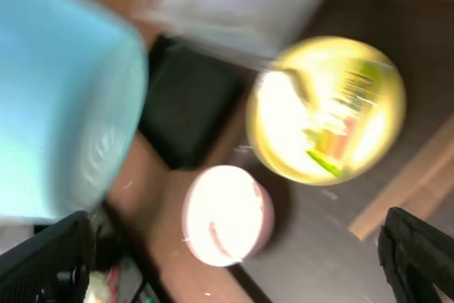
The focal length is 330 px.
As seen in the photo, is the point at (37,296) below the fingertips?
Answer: yes
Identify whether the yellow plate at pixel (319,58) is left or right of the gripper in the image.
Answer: right
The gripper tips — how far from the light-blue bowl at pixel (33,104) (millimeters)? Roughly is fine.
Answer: about 78 millimeters
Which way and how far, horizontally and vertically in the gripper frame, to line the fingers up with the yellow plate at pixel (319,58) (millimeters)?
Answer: right by 114 millimeters, down by 37 millimeters
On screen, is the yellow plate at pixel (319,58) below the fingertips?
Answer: no
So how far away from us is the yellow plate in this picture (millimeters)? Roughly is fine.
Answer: about 437 millimeters
